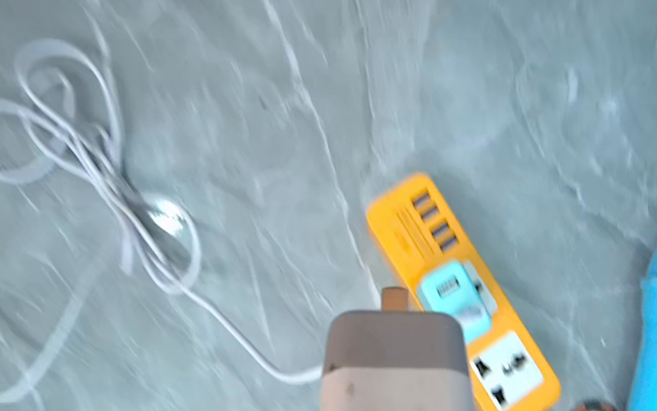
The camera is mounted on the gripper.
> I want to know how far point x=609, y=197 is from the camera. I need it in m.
0.336
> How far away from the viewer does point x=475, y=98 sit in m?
0.365
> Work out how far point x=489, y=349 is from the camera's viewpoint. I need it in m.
0.290
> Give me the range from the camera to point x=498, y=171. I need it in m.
0.349
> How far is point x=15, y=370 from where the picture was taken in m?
0.349
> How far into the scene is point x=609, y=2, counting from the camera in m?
0.374
